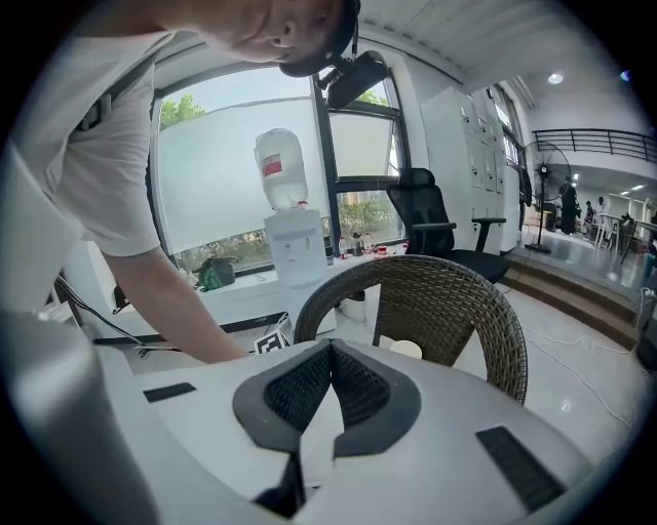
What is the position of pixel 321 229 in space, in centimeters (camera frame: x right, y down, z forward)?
(-5.3, -18.8, 86.3)

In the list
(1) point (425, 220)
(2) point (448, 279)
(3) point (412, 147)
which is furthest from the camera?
(3) point (412, 147)

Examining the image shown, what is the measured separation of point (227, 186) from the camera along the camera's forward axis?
1147mm

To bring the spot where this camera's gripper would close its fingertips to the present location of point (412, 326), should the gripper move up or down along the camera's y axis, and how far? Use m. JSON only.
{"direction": "down", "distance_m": 0.127}

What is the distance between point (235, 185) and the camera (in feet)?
3.822

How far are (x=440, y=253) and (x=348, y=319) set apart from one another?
2.830 feet

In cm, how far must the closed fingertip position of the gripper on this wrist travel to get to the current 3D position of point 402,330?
40.3

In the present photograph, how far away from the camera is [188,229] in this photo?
3.748 feet

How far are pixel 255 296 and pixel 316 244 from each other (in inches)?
29.29

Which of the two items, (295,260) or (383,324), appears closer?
(383,324)

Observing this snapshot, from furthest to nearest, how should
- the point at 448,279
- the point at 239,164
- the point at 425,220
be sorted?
the point at 239,164 → the point at 425,220 → the point at 448,279

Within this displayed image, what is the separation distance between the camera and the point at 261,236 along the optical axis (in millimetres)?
1370

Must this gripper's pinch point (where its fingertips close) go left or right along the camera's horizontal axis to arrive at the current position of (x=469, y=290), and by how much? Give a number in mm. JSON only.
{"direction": "right", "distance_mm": 294}

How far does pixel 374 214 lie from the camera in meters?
1.603

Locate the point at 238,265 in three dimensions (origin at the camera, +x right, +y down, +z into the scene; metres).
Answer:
(-0.904, 0.027, 1.380)

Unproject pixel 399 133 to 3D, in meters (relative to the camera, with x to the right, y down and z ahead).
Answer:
(0.755, -1.416, 1.325)

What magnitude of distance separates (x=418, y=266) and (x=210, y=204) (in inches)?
63.90

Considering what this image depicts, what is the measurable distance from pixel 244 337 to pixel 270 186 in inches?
47.41

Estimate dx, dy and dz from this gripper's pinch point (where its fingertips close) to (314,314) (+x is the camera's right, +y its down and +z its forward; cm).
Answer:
(-4.8, 12.2, 39.5)

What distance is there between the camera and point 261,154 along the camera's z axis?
71.5cm

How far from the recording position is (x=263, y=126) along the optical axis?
3.466 ft

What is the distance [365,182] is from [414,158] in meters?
0.631

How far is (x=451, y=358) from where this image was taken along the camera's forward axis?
268 mm

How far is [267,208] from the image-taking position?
4.295 feet

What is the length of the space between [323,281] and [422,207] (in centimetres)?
90.3

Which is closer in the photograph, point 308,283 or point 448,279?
point 448,279

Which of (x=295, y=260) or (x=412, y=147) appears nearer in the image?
(x=295, y=260)
